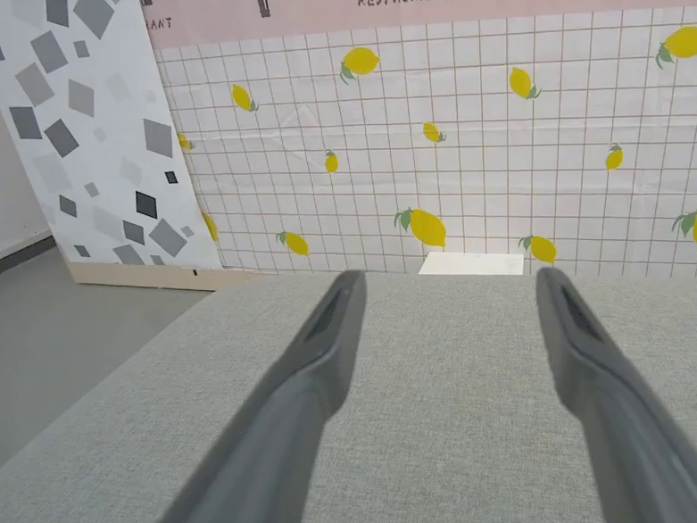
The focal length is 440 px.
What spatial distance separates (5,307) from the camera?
1.52m

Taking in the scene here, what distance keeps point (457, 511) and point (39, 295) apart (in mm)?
1671

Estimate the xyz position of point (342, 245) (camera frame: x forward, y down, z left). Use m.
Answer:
(1.111, -0.040, 0.015)

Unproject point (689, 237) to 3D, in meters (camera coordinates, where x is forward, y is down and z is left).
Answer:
(0.785, -0.049, -0.694)

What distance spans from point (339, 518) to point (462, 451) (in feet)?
0.25

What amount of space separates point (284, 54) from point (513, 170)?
53.2 cm

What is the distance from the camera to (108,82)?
44.23 inches

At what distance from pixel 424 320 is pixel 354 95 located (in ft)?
2.19

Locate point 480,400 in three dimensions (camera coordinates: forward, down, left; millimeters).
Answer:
(283, 93, -87)

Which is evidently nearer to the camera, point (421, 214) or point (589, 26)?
point (589, 26)

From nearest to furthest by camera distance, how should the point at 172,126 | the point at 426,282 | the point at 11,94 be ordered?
1. the point at 426,282
2. the point at 172,126
3. the point at 11,94

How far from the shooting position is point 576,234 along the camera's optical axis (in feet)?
2.87

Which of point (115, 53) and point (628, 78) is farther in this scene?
point (115, 53)

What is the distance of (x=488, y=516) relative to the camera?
214 mm

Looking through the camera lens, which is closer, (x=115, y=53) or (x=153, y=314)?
(x=115, y=53)

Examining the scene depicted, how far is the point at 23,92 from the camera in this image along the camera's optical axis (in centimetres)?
123.0

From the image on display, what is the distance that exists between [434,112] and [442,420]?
28.79 inches

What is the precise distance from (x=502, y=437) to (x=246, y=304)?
0.32 m

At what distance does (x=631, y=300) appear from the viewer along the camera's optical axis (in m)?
0.35

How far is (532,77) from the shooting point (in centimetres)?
77.4

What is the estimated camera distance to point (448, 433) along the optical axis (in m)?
0.27

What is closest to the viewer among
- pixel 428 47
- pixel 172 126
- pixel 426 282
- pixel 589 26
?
pixel 426 282

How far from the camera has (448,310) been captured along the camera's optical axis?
400mm
